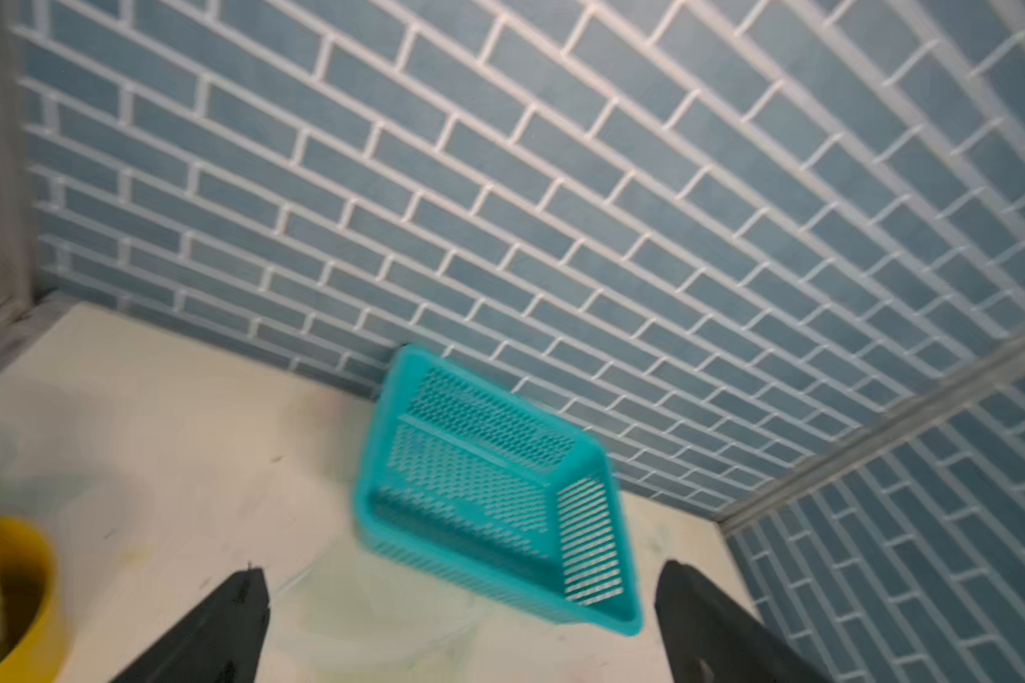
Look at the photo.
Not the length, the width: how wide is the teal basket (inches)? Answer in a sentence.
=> The teal basket has a width of 9.8 in.
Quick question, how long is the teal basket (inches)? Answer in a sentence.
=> Lengthwise, the teal basket comes in at around 14.4 in.
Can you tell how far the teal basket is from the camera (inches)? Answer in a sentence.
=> The image puts the teal basket at a depth of 26.4 in.
